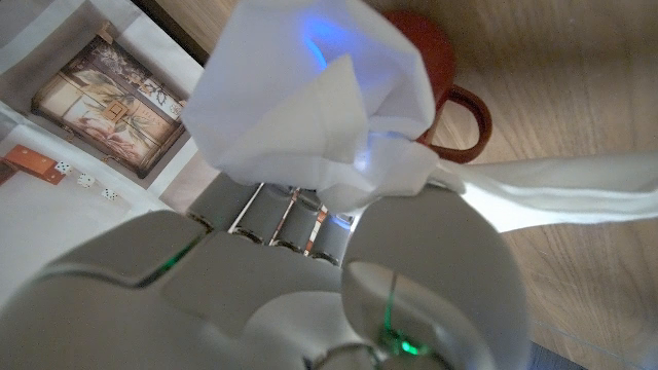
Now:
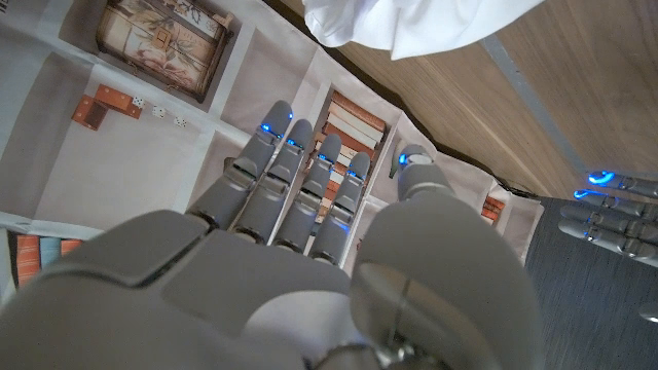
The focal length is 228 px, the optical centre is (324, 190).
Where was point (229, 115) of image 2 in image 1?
[171, 196]
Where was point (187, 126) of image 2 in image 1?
[117, 200]
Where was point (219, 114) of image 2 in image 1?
[159, 193]
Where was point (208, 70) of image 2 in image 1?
[159, 148]
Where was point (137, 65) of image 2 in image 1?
[75, 131]
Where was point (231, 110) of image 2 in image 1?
[175, 191]
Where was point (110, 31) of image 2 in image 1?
[53, 96]
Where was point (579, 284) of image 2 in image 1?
out of view
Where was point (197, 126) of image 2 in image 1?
[129, 202]
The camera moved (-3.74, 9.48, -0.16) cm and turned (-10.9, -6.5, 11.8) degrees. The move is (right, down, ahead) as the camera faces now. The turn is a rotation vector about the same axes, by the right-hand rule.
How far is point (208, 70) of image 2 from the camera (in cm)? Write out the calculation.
In image 1: (159, 148)
Lens distortion: small, but non-square pixels can throw off triangulation
Estimated depth: about 34.6 cm
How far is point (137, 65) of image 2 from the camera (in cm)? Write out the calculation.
In image 1: (75, 131)
Lens distortion: small, but non-square pixels can throw off triangulation
Estimated depth: about 30.8 cm
